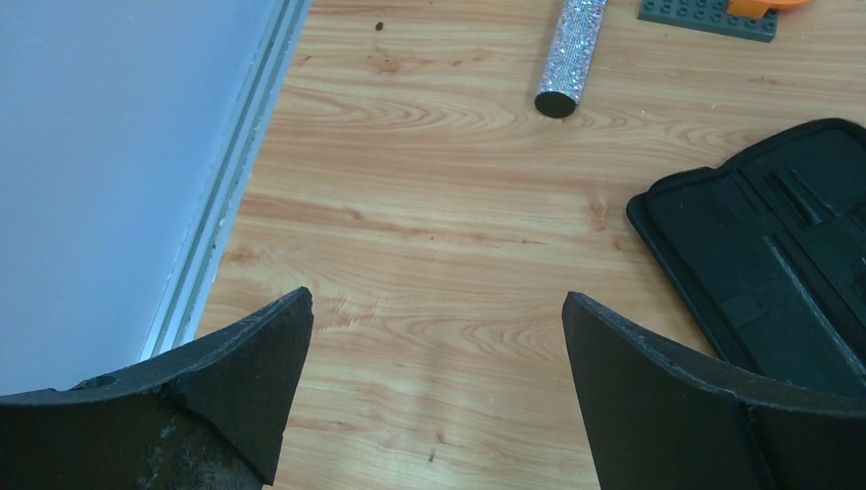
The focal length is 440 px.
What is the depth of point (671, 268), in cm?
32.4
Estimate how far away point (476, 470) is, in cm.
31.5
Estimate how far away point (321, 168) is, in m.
0.42
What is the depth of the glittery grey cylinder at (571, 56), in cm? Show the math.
True size ≈ 3.7 cm
Opposite edges: (550, 51), (589, 61)
Apparent size = √((589 - 550)² + (61 - 51)²) = 40 px
Distance from the camera = focal length × true size / apparent size = 440 × 3.7 / 40 = 40.7 cm
